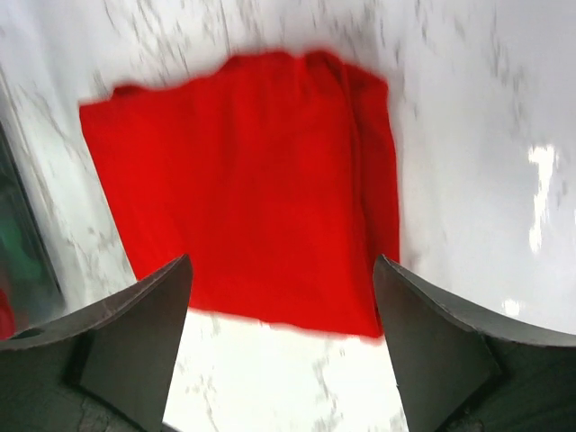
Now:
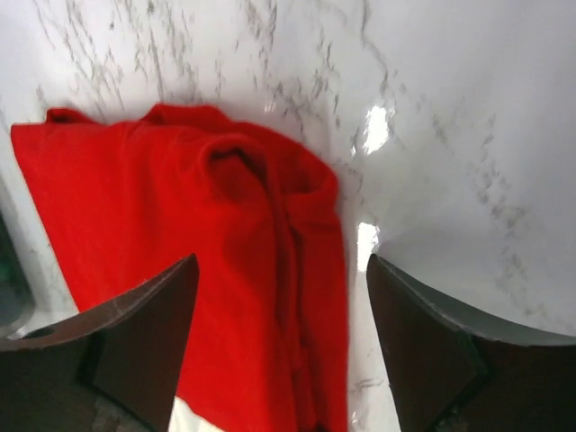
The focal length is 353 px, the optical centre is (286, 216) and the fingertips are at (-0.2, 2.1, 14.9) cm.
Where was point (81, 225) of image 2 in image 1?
[150, 179]
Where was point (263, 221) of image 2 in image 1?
[342, 111]
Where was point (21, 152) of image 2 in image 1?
[88, 128]
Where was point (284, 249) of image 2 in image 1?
[353, 136]
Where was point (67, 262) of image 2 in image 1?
[129, 229]
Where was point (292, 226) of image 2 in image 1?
[357, 119]
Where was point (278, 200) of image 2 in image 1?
[348, 98]
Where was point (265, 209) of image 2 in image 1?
[342, 103]
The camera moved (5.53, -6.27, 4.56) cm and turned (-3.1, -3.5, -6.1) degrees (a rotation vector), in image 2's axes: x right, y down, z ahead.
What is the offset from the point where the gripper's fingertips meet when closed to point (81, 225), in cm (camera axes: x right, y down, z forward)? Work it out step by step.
In image 1: (150, 179)
Lens distortion: small
Corrected for the turn = (150, 179) rotated by (3.1, 3.5, 6.1) degrees = (179, 148)
Shift in x = 179 - 81 = 98 px
Pixels from centre = 179 - 286 = -107 px
Depth = (focal length · move right - pixels from centre · move ahead) / shift = (353 · 5.53 - (-107) · 4.56) / 98 = (1952.09 - (-487.92)) / 98 = 2440.01 / 98 = 24.9 cm
Right of the camera = (x - centre x) · depth / focal length = (81 - 286) · 24.9 / 353 = -14.5 cm
Down from the camera = (y - centre y) · depth / focal length = (225 - 216) · 24.9 / 353 = 0.6 cm
From the fingertips = (right, down, depth) - fingertips = (-14.5, 0.6, 24.9) - (-0.2, 2.1, 14.9) = (-14.3, -1.5, 10.0) cm
Between the fingers? no
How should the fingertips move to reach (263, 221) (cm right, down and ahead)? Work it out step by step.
In image 1: (342, 111)
Lens distortion: small
Corrected for the turn = (342, 111) rotated by (3.1, 3.5, 6.1) degrees = (378, 96)
Shift in y = 96 - 221 = -125 px
Pixels from centre = 96 - 216 = -120 px
Depth = (focal length · move down - pixels from centre · move ahead) / shift = (353 · (-6.27) - (-120) · 4.56) / (-125) = (-2213.31 - (-547.2)) / (-125) = -1666.11 / (-125) = 13.3 cm
Right of the camera = (x - centre x) · depth / focal length = (263 - 286) · 13.3 / 353 = -0.9 cm
Down from the camera = (y - centre y) · depth / focal length = (221 - 216) · 13.3 / 353 = 0.2 cm
From the fingertips = (right, down, depth) - fingertips = (-0.9, 0.2, 13.3) - (-0.2, 2.1, 14.9) = (-0.7, -1.9, -1.6) cm
Between the fingers? no
